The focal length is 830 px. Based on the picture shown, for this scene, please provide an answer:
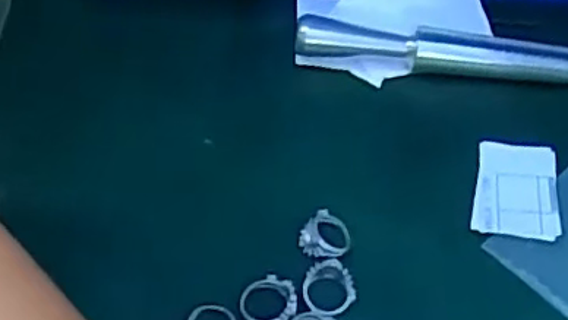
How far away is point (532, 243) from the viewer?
0.38 meters

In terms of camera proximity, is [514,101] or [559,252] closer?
[559,252]

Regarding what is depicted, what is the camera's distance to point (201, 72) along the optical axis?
0.44m

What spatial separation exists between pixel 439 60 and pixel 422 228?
0.320 feet

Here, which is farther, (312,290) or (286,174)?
(286,174)

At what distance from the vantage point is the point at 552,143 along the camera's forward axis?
406mm

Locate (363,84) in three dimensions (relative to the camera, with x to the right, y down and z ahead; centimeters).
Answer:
(4.2, -4.0, 43.9)

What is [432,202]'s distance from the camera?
1.273ft

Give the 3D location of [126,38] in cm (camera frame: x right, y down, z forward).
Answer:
(-8.7, -6.8, 46.0)

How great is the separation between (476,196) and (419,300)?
0.199 ft

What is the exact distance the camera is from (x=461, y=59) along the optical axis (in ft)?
1.40

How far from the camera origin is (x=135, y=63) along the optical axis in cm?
45.5

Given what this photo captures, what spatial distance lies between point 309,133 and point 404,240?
0.08 metres

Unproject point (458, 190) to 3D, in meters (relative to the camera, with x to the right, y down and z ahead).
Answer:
(0.082, 0.014, 0.392)

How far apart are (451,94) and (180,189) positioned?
0.15 m

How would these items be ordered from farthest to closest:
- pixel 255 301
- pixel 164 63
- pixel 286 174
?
1. pixel 164 63
2. pixel 286 174
3. pixel 255 301

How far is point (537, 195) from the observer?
1.272 ft

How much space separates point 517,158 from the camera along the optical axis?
403 mm

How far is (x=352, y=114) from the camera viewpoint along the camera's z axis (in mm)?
427

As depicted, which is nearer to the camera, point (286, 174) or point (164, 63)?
point (286, 174)

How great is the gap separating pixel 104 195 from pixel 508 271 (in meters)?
0.19

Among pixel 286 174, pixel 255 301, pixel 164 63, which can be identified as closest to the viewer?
pixel 255 301

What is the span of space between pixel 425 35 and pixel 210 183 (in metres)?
0.14
